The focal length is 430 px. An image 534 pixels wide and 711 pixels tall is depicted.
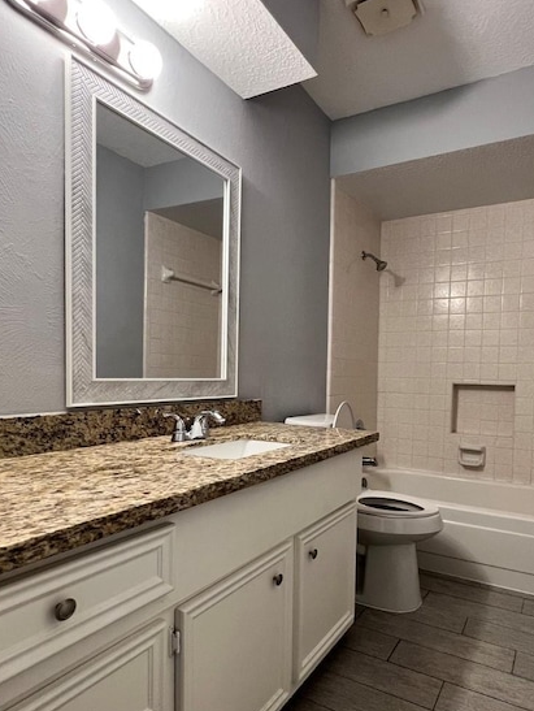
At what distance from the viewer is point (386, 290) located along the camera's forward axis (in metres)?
3.25

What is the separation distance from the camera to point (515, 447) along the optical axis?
105 inches

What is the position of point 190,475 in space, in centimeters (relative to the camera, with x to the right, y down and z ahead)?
(-17, 27, 97)

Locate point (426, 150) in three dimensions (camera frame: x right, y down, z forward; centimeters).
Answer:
(83, -103, 227)

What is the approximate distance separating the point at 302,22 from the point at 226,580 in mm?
1783

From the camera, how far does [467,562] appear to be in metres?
2.09

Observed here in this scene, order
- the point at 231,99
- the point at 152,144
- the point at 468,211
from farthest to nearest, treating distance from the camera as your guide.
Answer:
the point at 468,211 > the point at 231,99 > the point at 152,144

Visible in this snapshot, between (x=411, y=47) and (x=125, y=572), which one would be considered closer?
(x=125, y=572)

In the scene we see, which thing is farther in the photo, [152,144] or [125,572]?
[152,144]

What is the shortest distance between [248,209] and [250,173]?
0.51 feet

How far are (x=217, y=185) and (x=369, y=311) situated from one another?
1.60 m

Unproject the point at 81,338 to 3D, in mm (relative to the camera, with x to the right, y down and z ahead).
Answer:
(-519, -36, 1321)

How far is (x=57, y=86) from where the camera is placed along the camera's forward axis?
1.32 meters

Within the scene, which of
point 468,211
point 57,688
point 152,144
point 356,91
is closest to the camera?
point 57,688

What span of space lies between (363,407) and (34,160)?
232 centimetres

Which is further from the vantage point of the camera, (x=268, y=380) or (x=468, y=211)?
(x=468, y=211)

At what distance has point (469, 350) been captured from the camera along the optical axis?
288 cm

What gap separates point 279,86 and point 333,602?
196 cm

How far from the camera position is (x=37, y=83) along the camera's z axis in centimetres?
127

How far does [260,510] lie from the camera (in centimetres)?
107

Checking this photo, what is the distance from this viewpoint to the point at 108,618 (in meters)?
0.71

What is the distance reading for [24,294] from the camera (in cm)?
121

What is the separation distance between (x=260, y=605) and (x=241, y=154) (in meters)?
1.73
